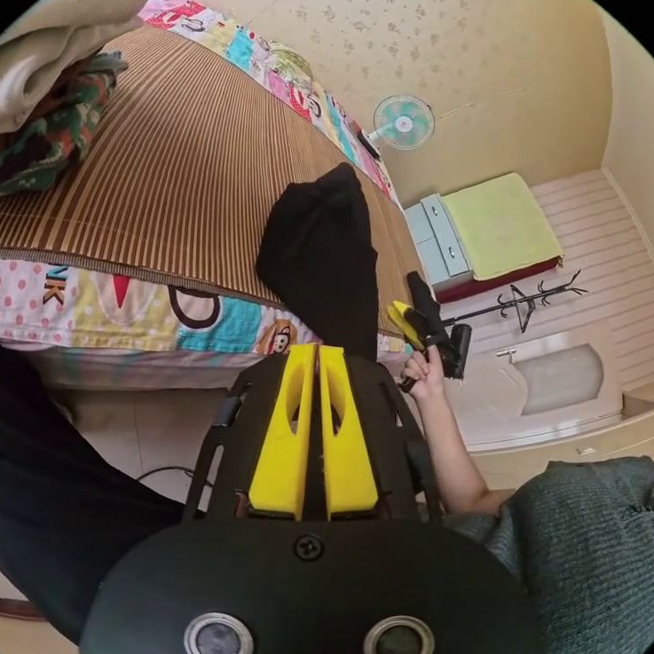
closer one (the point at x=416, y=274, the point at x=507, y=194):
the point at x=416, y=274
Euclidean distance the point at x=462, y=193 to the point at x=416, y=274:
6.6 ft
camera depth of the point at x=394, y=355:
2.5 ft
